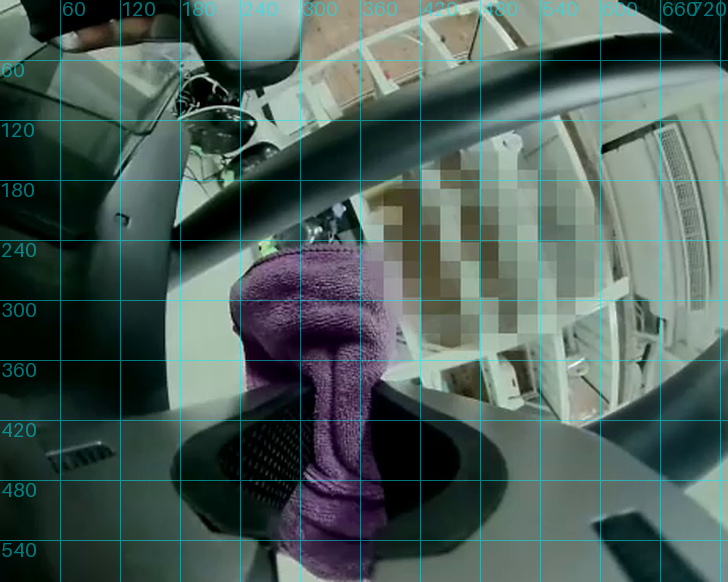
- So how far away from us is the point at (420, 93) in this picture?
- About 0.109 m.
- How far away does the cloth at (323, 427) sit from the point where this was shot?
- About 0.102 m.
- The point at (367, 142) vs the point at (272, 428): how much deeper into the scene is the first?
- About 0.045 m.
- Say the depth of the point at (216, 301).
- About 0.869 m.
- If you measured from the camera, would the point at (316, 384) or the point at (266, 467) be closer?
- The point at (266, 467).
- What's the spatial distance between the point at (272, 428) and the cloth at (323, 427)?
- About 0.032 m.
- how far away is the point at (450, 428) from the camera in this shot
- About 0.068 m.
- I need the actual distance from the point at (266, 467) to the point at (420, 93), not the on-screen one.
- About 0.196 m.
